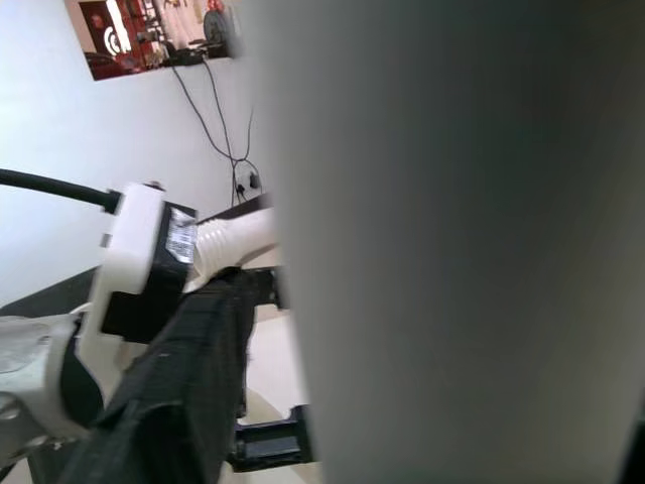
the leg at pixel (453, 242) depth:
0.05 metres.
closer to camera (pixel (44, 433) vs pixel (387, 224)):
Pixel (387, 224).
pixel (456, 90) distance from viewpoint:
0.04 metres.
the leg at pixel (453, 242) distance from pixel (570, 383):
0.03 metres.
pixel (570, 383) depth from viewpoint:
0.06 metres.
